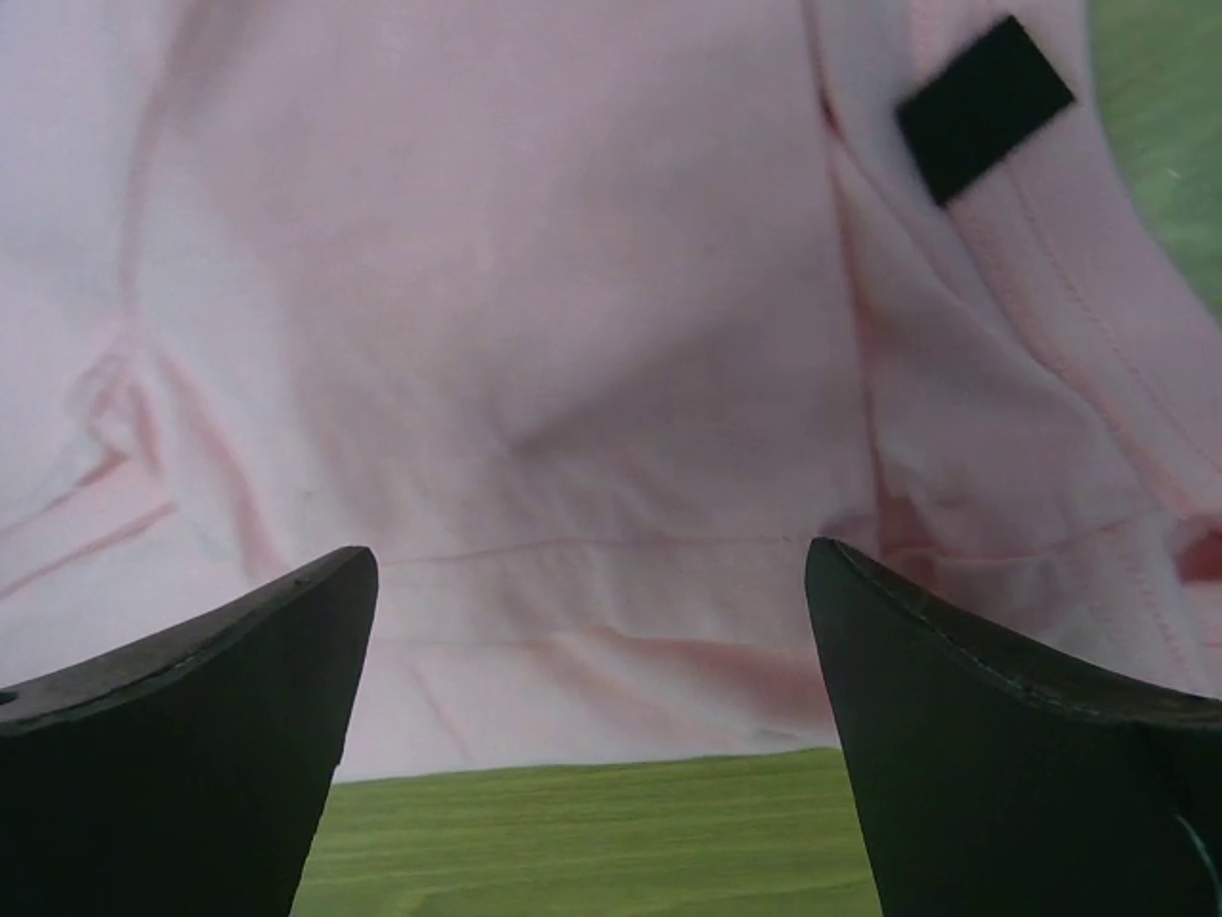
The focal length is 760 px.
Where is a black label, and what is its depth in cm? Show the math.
Pixel: (984, 106)
Opposite edges: (943, 70), (1009, 151)
Span in the image = sqrt((1009 - 943)^2 + (151 - 70)^2) = 104 px
Actual span: about 1.6 cm
Depth = focal length * actual span / span in the image = 760 * 1.6 / 104 = 11.7 cm
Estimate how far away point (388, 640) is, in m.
0.225
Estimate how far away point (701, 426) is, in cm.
15.8
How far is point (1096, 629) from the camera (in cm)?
15.0
